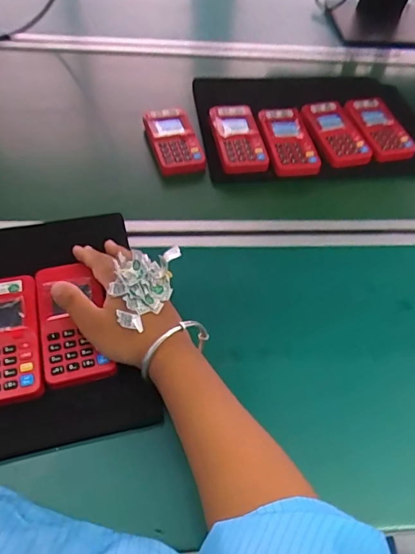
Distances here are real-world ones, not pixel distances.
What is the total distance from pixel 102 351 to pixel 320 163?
0.376m

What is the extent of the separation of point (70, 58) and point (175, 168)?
37.1 centimetres

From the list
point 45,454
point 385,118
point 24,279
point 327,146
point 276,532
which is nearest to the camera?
point 276,532

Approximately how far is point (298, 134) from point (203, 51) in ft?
0.947

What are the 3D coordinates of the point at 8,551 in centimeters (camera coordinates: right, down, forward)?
(-9.2, 12.6, 21.7)

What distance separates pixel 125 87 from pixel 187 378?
598 millimetres

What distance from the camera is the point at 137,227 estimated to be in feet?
1.748

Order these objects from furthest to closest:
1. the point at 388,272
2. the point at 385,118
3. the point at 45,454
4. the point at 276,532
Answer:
1. the point at 385,118
2. the point at 388,272
3. the point at 45,454
4. the point at 276,532

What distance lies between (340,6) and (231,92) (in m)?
0.326

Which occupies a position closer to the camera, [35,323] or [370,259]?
[35,323]

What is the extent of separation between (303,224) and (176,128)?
222 mm

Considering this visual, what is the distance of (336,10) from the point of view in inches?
34.58

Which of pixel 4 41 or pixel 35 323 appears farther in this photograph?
pixel 4 41

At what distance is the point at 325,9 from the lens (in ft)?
3.002

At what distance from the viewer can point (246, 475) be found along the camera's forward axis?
340 millimetres

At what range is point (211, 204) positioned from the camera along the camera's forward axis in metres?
0.634

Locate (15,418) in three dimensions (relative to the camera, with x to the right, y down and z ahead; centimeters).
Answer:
(-16.1, 11.9, 39.4)

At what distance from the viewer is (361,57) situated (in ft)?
2.855

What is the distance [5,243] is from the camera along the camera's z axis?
1.724 ft

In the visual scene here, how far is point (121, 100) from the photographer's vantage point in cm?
80.8

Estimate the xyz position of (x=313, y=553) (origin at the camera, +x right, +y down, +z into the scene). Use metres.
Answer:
(0.059, 0.152, 0.254)

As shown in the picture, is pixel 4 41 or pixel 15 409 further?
pixel 4 41

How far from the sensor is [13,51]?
2.491 feet
